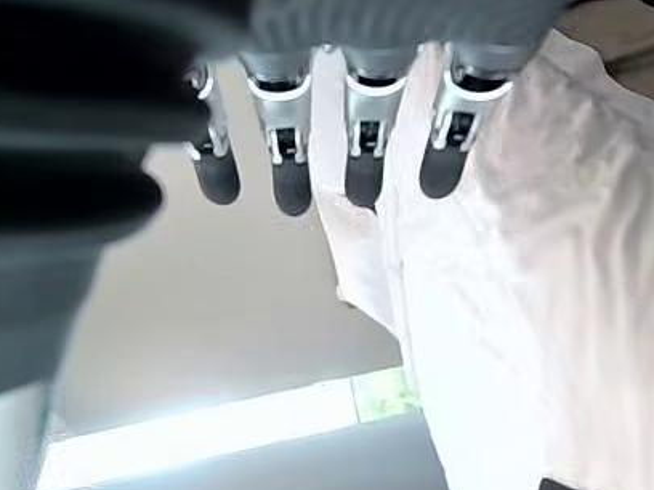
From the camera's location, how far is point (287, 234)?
1.861 m

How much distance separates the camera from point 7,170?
0.206 feet

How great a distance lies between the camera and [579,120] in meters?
0.542

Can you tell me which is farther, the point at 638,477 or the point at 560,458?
the point at 560,458

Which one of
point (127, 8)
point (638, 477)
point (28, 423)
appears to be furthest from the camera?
point (638, 477)

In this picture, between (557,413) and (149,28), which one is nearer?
(149,28)

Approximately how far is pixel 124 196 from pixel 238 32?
2.9 centimetres

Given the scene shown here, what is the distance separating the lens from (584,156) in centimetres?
51.0

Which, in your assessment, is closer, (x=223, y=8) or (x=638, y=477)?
(x=223, y=8)

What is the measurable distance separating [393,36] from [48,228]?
64 mm

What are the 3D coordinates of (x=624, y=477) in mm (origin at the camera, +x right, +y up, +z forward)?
(190, -150, 324)

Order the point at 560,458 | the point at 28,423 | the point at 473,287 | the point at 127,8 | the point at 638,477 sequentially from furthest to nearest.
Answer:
the point at 473,287 → the point at 560,458 → the point at 638,477 → the point at 28,423 → the point at 127,8

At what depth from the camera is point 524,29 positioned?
95mm

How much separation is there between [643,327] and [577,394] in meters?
0.065

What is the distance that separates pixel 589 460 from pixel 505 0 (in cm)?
35.8

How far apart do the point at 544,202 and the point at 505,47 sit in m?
0.420

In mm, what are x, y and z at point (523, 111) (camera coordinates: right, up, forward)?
(216, 146, 586)

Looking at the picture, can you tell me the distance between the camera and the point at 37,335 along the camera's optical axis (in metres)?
0.077

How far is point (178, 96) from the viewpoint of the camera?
73 millimetres

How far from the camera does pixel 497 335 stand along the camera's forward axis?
46.8 cm

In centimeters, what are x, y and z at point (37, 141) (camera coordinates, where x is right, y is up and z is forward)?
(-3.6, 1.3, 6.2)

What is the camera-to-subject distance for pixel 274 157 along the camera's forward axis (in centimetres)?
17.4

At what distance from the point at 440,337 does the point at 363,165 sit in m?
0.581
